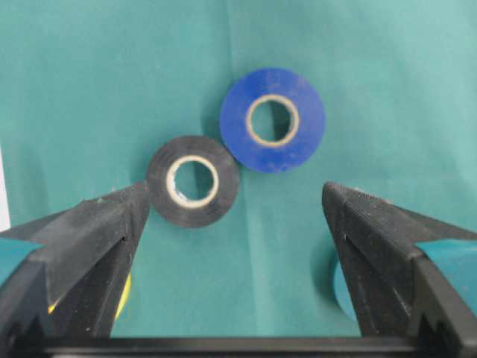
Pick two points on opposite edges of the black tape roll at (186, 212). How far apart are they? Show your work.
Real size ≈ 6.6 cm
Edges: (193, 136), (193, 227)
Apparent size = 227 - 136 = 91 px
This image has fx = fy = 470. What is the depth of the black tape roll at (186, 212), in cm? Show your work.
Depth = focal length · real size / apparent size = 470 · 6.6 / 91 = 34.1 cm
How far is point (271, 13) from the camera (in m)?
0.36
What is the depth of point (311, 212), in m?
0.37
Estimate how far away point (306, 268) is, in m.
0.37
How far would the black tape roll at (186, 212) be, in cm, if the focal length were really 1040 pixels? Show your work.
Depth = focal length · real size / apparent size = 1040 · 6.6 / 91 = 75.4 cm
